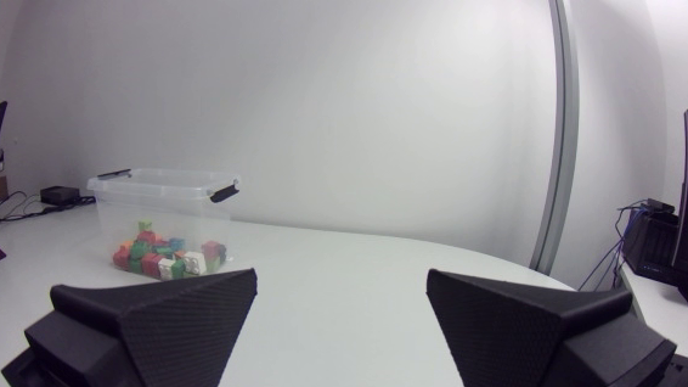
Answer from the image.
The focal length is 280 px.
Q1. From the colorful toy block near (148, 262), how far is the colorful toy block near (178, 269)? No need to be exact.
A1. That's roughly 69 millimetres.

